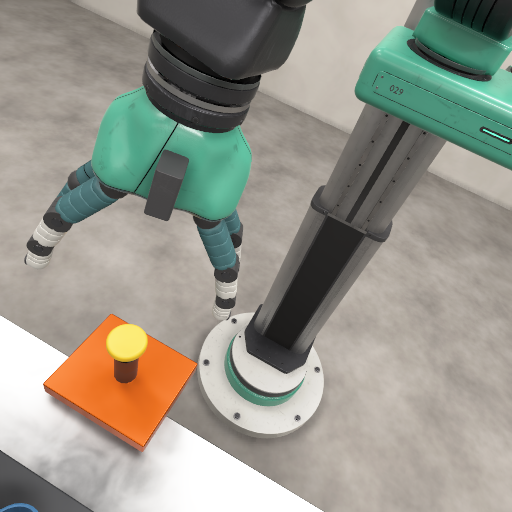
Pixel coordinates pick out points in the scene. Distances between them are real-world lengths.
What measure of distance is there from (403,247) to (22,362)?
211.1 cm

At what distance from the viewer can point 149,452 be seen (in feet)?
1.466

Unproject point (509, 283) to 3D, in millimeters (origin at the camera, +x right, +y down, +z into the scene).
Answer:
(1500, 163, 2275)

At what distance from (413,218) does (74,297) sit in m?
2.023

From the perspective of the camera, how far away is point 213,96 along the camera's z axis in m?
0.187

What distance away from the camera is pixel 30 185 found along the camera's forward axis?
1.796 metres

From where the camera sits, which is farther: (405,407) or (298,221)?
(298,221)

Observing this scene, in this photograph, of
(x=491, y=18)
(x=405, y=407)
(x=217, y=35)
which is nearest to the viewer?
(x=217, y=35)

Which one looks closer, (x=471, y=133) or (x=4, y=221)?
(x=471, y=133)

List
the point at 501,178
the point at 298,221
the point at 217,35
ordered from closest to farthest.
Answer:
the point at 217,35
the point at 298,221
the point at 501,178

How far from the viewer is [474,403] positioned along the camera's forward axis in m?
1.627

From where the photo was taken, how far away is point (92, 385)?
45.9cm

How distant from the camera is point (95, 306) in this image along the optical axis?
146.7 centimetres

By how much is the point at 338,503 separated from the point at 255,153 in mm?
1954

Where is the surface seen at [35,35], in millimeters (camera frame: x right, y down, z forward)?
(-1602, -1602, 2793)

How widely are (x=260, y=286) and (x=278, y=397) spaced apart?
0.563 m

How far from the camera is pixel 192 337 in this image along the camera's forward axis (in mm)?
1487

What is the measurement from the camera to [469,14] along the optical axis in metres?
0.521

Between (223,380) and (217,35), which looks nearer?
(217,35)

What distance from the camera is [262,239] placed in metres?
1.966

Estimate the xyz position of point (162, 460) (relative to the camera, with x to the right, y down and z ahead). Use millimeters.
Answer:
(-108, 237, 445)

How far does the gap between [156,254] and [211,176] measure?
1553 mm

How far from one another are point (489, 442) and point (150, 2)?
186.6cm
